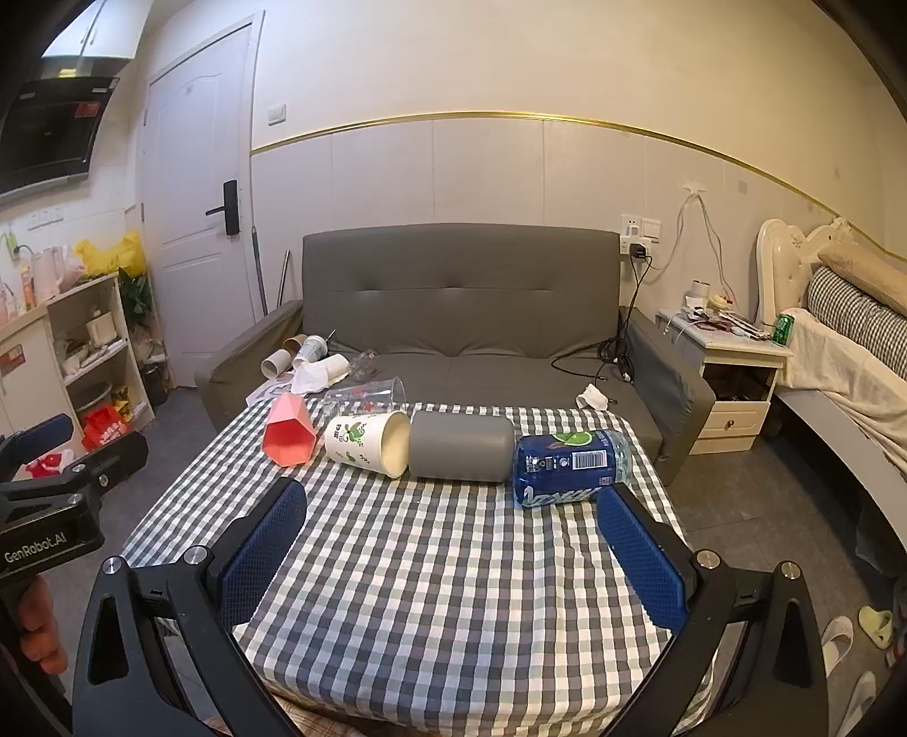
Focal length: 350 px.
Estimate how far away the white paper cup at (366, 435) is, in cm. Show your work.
Actual size ~ 5.9 cm
Endpoints: (364, 469), (368, 414)
Size in the image = sqrt((368 - 364)**2 + (469 - 414)**2) = 55 px
Depth = focal length * actual size / size in the image = 350 * 5.9 / 55 = 37.5 cm
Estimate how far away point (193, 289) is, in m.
1.400
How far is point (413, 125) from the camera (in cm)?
102.5
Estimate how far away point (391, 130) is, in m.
1.039
